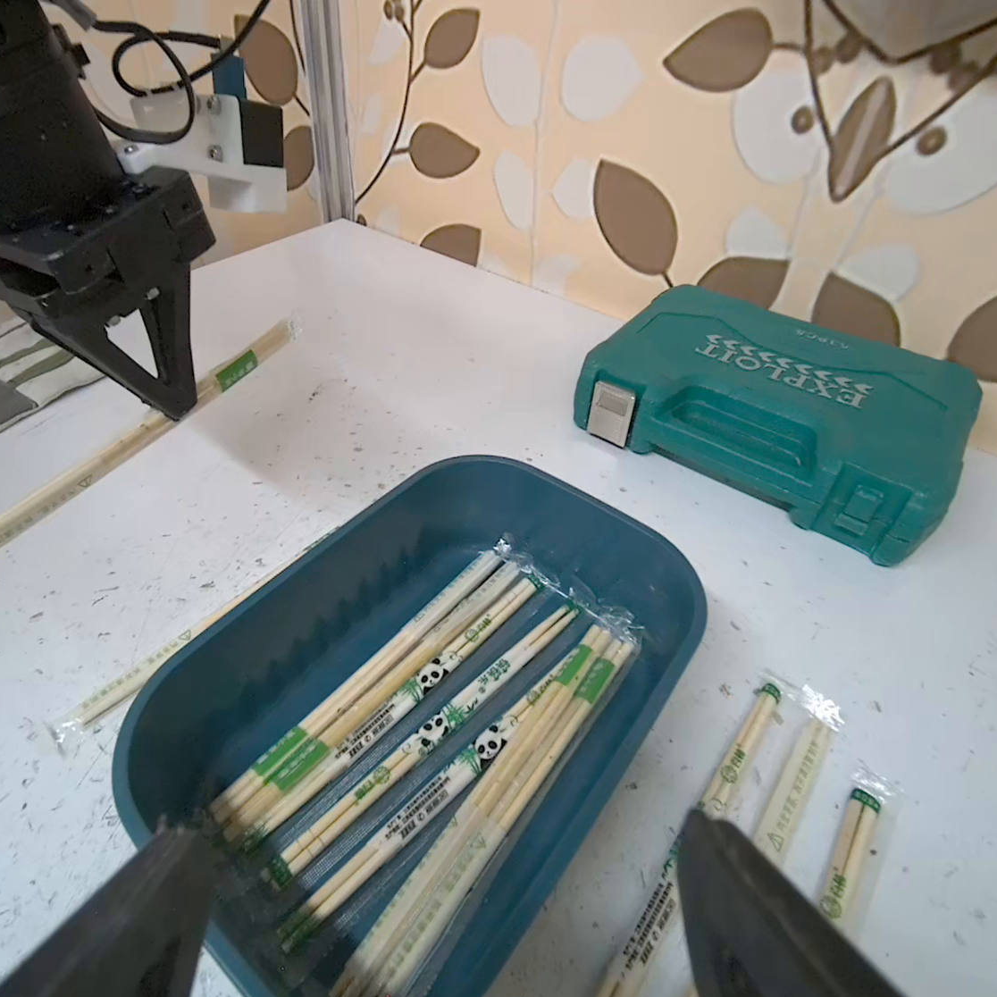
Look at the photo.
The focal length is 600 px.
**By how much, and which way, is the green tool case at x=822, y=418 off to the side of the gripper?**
0.261 metres to the right

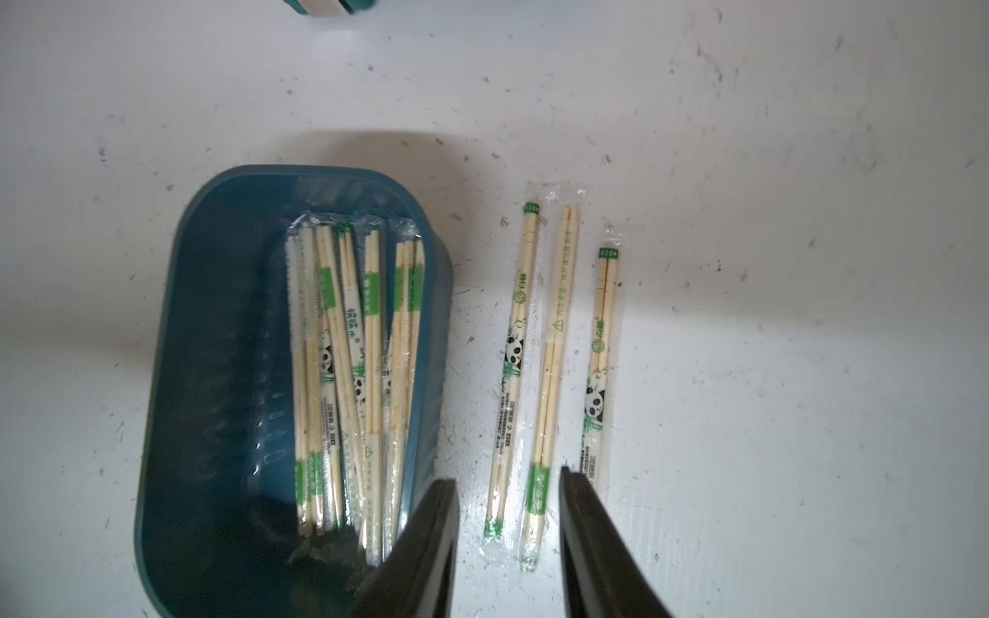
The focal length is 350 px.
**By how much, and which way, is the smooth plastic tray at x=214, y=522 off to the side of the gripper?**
0.195 metres to the left

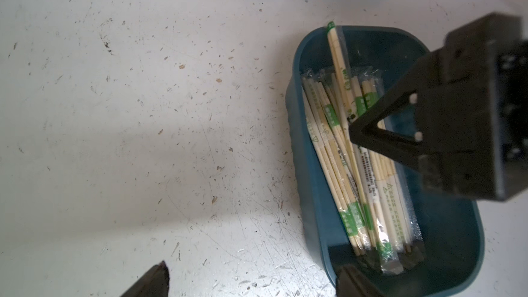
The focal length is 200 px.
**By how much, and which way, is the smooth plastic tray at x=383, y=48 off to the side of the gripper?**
0.148 metres to the right

